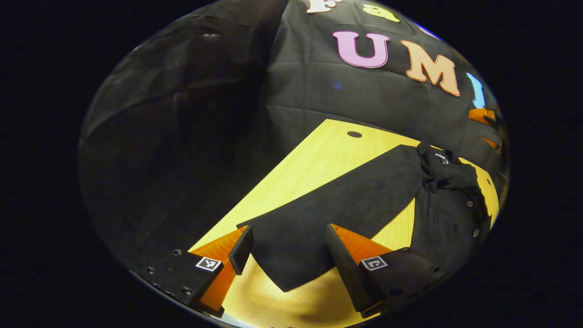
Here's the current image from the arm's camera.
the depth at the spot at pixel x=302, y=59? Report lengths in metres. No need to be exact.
0.60
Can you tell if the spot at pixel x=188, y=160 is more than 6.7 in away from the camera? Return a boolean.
true
